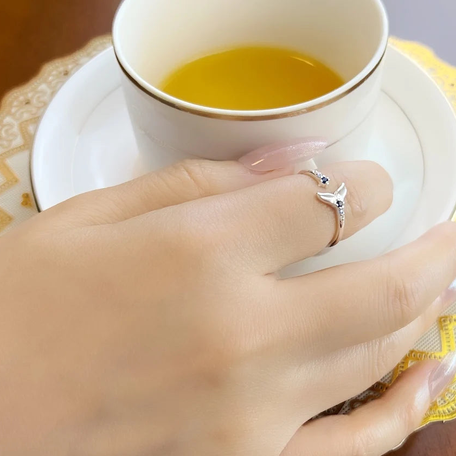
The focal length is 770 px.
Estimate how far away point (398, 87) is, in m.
0.258
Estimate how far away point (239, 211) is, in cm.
19.8
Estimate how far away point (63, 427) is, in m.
0.188
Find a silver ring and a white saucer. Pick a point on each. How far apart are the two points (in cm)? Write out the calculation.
Silver ring: at (331, 201), depth ≈ 20.4 cm
White saucer: at (398, 146), depth ≈ 24.9 cm
Difference across the image ≈ 3.5 cm
Depth difference = 24.9 - 20.4 = 4.5 cm
Distance = sqrt(difference across the image^2 + depth difference^2) = sqrt(3.5^2 + 4.5^2) = 5.7 cm
